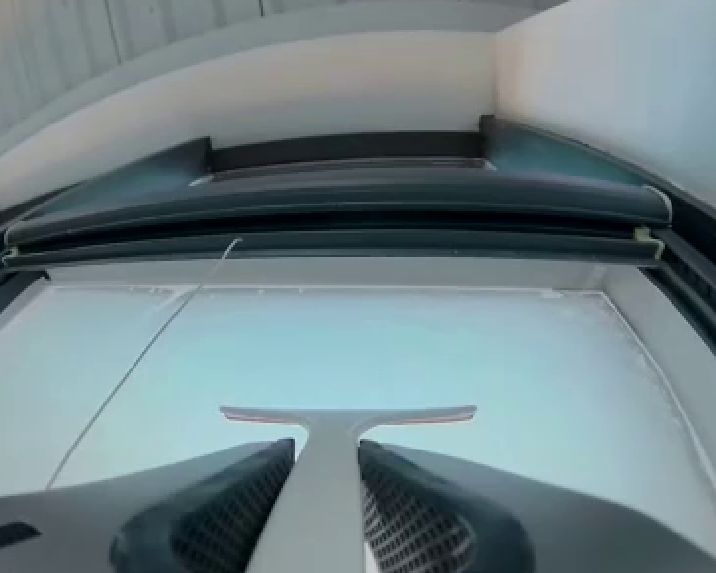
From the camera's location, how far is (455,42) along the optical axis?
2.270ft

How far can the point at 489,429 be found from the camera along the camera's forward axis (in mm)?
172

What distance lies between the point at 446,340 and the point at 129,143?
128.0 centimetres

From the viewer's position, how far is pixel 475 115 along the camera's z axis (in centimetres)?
80.0

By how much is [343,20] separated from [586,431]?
1108 millimetres

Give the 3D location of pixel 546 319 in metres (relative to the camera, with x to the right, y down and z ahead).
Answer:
(0.174, 0.029, 0.254)

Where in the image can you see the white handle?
(327, 516)

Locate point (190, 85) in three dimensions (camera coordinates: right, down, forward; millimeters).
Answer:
(-527, -663, 784)

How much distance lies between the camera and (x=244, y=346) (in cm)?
24.3

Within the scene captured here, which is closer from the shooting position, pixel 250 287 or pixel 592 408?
pixel 592 408

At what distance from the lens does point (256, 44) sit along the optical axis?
797 millimetres

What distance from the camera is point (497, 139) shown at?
69.3 cm

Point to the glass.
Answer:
[291, 348]

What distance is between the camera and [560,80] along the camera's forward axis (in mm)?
442

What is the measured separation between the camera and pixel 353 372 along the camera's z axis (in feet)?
0.714

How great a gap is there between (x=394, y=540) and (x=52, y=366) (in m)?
0.358

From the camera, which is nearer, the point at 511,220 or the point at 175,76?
the point at 511,220

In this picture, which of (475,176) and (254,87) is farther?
(254,87)

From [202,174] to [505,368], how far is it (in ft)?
3.229
